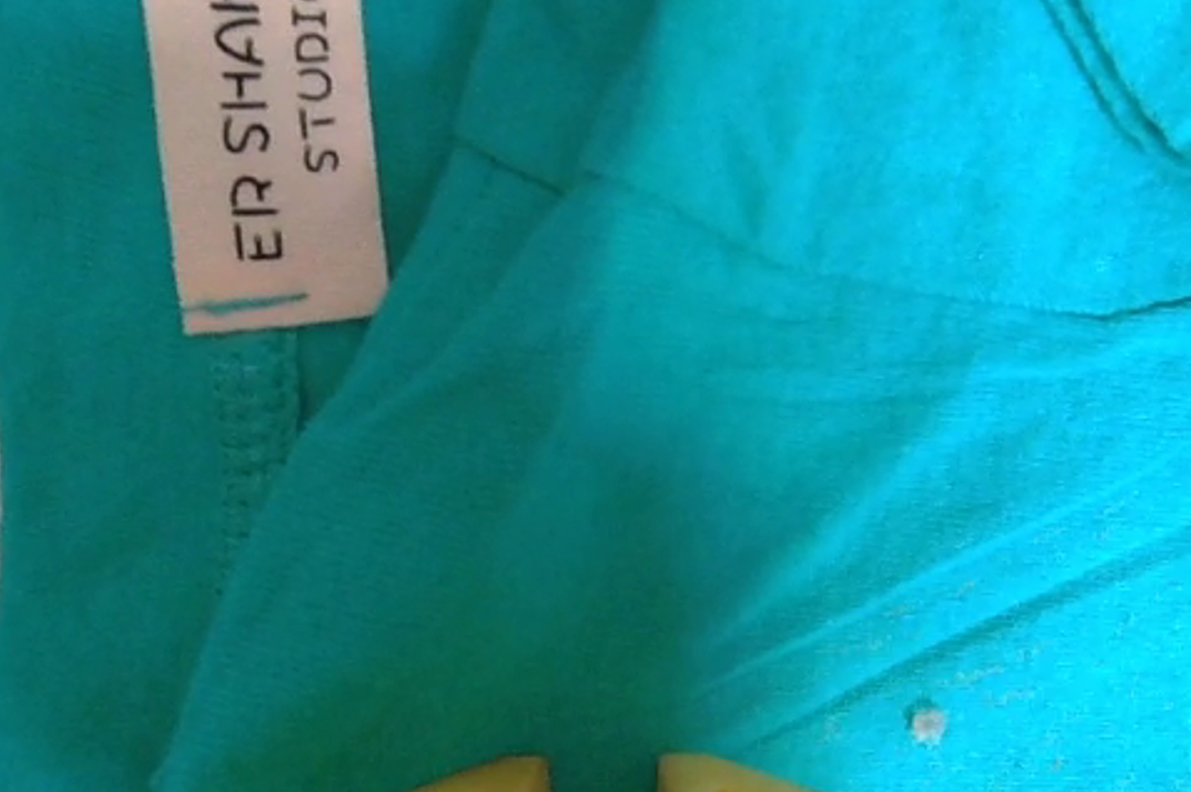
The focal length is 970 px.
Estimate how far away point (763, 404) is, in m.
0.09
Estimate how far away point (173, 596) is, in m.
0.08
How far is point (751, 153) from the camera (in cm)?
8.4
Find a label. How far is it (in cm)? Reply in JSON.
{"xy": [252, 80], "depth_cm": 7.7}
